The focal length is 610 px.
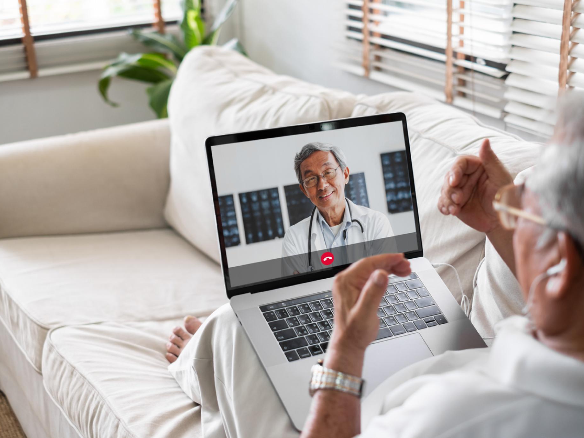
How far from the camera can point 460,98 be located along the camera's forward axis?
69.6 inches

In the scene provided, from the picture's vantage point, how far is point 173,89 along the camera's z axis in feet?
6.58

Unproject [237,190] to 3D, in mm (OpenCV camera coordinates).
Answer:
(-93, -49, 1050)

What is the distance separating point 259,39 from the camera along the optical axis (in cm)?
276

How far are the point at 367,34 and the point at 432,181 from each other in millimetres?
1015

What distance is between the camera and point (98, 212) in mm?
1937

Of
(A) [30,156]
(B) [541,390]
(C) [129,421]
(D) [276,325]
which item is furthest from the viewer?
(A) [30,156]

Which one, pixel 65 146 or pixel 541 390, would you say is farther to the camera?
pixel 65 146

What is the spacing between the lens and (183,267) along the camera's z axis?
5.71 ft

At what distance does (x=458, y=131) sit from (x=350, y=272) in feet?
2.10

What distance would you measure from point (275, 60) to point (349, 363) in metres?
2.13

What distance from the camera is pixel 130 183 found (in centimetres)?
196

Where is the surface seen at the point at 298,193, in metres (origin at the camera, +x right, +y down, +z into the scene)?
(0.01, -0.04, 1.04)

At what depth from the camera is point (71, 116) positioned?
2.73 metres

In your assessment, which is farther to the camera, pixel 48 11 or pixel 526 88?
pixel 48 11

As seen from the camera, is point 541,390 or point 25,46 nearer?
point 541,390

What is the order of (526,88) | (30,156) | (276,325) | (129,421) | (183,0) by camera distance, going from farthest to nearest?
(183,0)
(30,156)
(526,88)
(129,421)
(276,325)

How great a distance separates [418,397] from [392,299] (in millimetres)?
347

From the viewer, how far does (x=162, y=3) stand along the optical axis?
9.30 feet

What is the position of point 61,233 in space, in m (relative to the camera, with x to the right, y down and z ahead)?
(-0.73, 0.05, 1.92)

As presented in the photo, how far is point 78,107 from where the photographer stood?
108 inches

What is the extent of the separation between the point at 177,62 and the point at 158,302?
1470mm

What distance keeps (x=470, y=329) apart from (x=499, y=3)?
968mm
